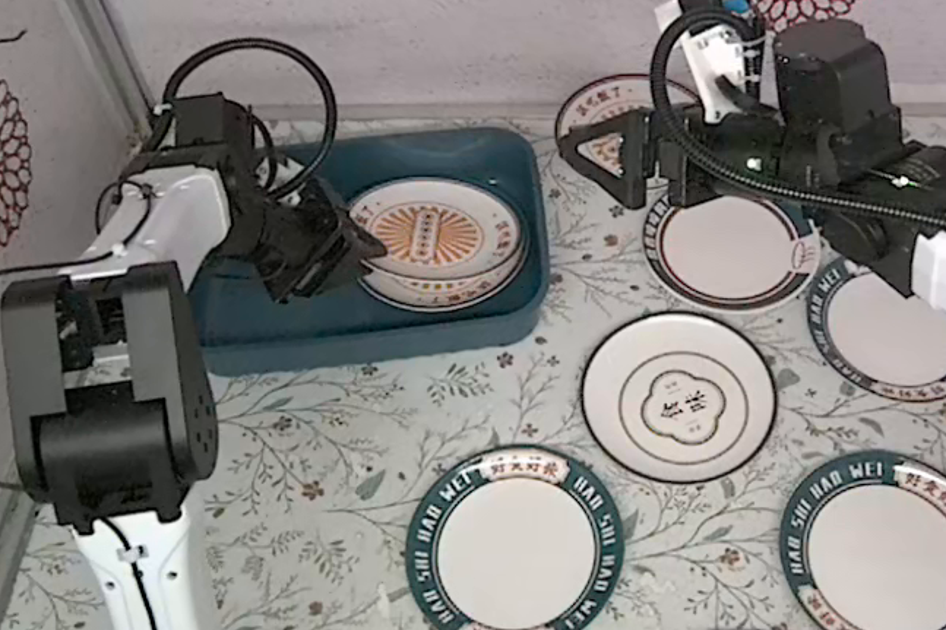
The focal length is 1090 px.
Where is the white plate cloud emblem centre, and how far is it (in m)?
(673, 398), 1.005 m
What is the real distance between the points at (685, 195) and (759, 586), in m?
0.371
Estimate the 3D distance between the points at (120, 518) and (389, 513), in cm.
35.5
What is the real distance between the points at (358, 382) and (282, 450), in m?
0.092
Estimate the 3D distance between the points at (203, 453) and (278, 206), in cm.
34.8
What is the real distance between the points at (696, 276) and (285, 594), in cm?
47.4
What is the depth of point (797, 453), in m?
0.973
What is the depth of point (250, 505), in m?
0.943
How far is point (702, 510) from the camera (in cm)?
94.2
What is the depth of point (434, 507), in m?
0.926
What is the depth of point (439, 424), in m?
0.993
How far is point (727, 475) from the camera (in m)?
0.946
